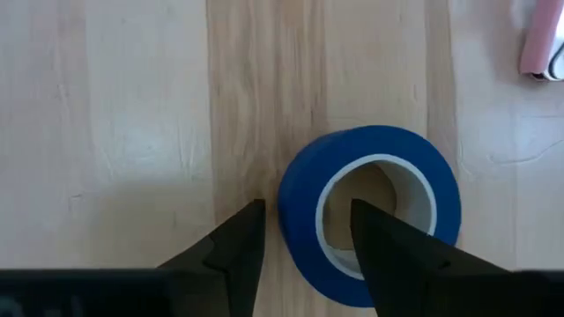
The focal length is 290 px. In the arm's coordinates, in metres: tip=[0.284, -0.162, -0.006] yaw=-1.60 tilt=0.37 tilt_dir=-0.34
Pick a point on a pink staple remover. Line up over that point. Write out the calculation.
Pink staple remover: pixel (543, 51)
Spot straight below the gripper: (310, 211)
Error right in the picture ≈ 0.098 m
Error up in the picture ≈ 0.064 m
Picture right, in the arm's axes = (cos(yaw), sin(yaw)) = (cos(-1.60), sin(-1.60)) = (-0.029, -1.000)
Picture up, in the arm's axes = (-sin(yaw), cos(yaw)) = (1.000, -0.029)
Move = error right × picture right + error up × picture up = 0.098 × (-0.029, -1.000) + 0.064 × (1.000, -0.029) = (0.061, -0.100) m
Goal = tip + move = (0.284, -0.162) + (0.061, -0.100) = (0.345, -0.262) m
Length of the move = √(0.061² + (-0.100)²) = 0.117 m
Lined up to begin with (within 0.02 m)? 0.117 ≥ 0.02, so no
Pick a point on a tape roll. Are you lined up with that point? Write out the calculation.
Tape roll: pixel (386, 145)
Spot straight below the gripper: (310, 211)
Error right in the picture ≈ 0.022 m
Error up in the picture ≈ 0.024 m
Picture right, in the arm's axes = (cos(yaw), sin(yaw)) = (cos(-1.60), sin(-1.60)) = (-0.029, -1.000)
Picture up, in the arm's axes = (-sin(yaw), cos(yaw)) = (1.000, -0.029)
Move = error right × picture right + error up × picture up = 0.022 × (-0.029, -1.000) + 0.024 × (1.000, -0.029) = (0.023, -0.023) m
Goal = tip + move = (0.284, -0.162) + (0.023, -0.023) = (0.307, -0.185) m
Length of the move = √(0.023² + (-0.023)²) = 0.033 m
Lined up (within 0.02 m)? 0.033 ≥ 0.02, so no
